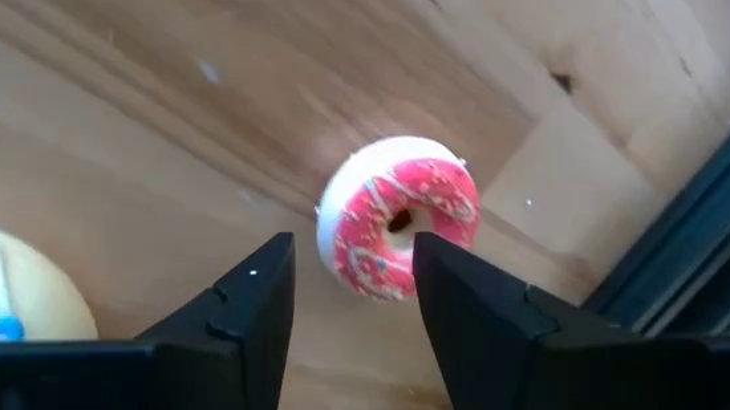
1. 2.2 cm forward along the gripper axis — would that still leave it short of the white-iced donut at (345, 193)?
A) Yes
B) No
B
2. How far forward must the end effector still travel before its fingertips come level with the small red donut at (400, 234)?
1.6 cm
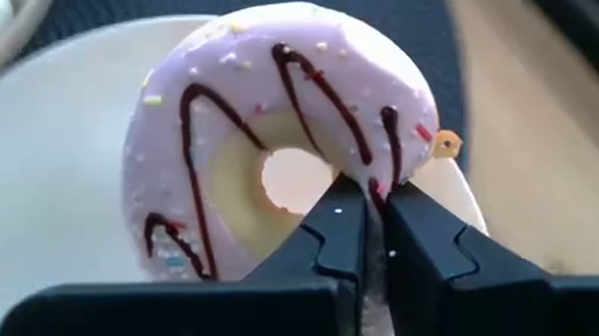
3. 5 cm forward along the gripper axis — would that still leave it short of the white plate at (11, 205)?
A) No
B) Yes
A
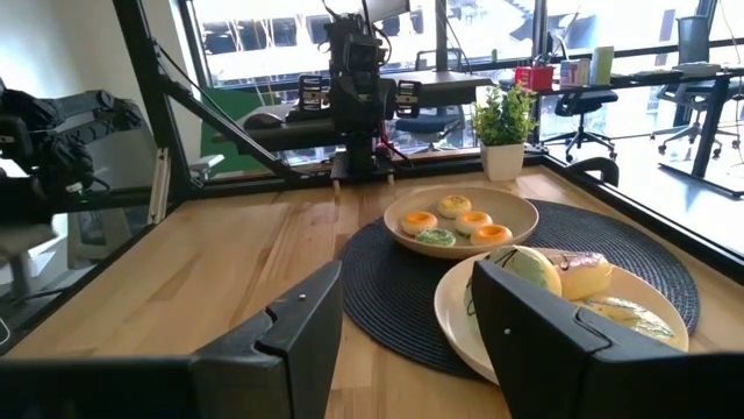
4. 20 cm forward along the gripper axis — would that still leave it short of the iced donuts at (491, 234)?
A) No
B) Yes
B
